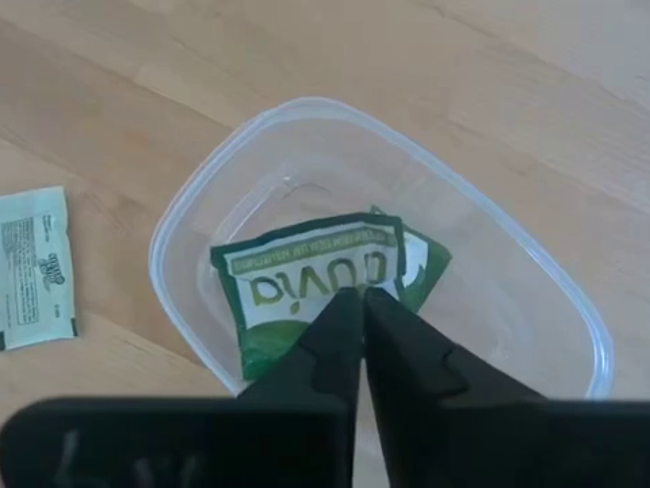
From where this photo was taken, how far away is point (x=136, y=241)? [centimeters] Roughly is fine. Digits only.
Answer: 18
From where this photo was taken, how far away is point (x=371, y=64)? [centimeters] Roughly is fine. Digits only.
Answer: 20
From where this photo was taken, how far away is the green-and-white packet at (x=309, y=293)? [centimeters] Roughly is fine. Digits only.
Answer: 11
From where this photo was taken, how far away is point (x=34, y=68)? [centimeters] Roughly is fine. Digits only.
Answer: 19
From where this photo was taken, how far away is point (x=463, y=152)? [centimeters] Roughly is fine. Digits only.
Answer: 19
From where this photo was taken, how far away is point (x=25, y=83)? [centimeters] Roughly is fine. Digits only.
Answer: 19
